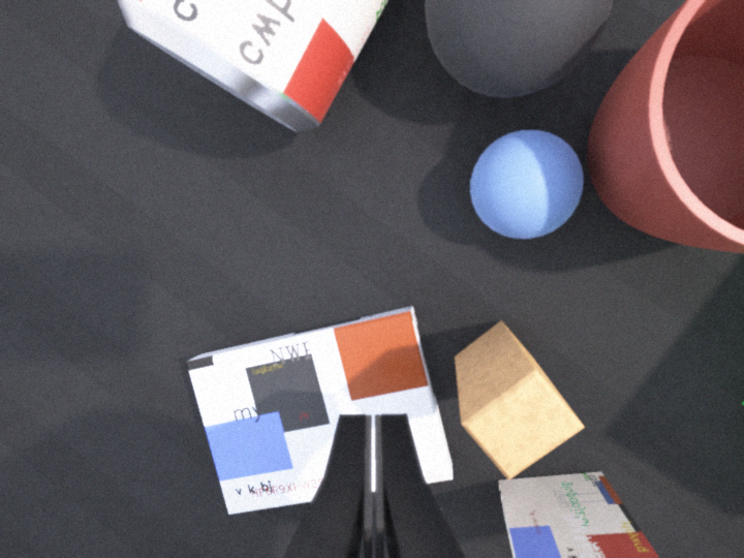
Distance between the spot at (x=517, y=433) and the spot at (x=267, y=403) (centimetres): 8.1 centimetres
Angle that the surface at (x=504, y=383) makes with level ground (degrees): 90°
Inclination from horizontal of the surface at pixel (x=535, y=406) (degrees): 0°
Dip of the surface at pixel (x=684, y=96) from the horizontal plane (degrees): 0°
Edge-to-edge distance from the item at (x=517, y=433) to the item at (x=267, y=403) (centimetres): 0.9 centimetres
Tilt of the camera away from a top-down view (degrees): 10°
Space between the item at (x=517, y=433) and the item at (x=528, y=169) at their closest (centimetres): 2.5 centimetres
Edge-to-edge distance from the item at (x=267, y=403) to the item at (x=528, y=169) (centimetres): 3.2 centimetres
